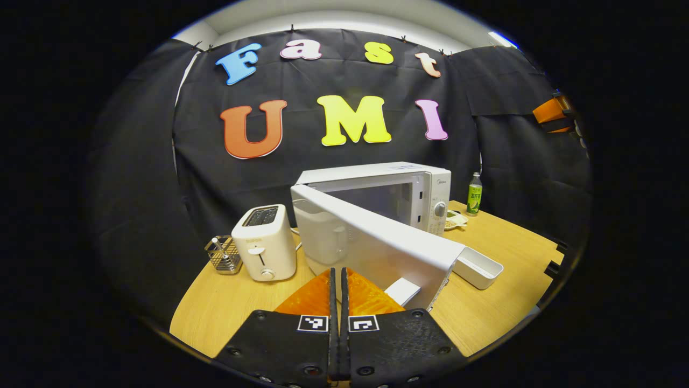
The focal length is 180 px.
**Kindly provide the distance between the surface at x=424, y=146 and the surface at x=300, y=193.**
A straight line from the surface at x=424, y=146 to the surface at x=300, y=193 would be 80.8 centimeters long.

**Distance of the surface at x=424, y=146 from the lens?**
Seen from the camera, the surface at x=424, y=146 lies at a depth of 82.5 centimeters.

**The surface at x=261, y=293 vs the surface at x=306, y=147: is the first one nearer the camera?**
Yes.

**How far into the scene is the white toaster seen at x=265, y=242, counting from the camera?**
Looking through the camera, the white toaster seen at x=265, y=242 is about 31.6 centimeters away.

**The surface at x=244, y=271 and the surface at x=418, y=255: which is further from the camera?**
Measured from the camera, the farther of the surface at x=244, y=271 and the surface at x=418, y=255 is the surface at x=244, y=271.

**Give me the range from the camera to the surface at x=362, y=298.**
The surface at x=362, y=298 sits 9.1 centimeters from the camera.

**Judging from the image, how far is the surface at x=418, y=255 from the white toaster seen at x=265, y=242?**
The surface at x=418, y=255 and the white toaster seen at x=265, y=242 sit about 30.5 centimeters from each other.

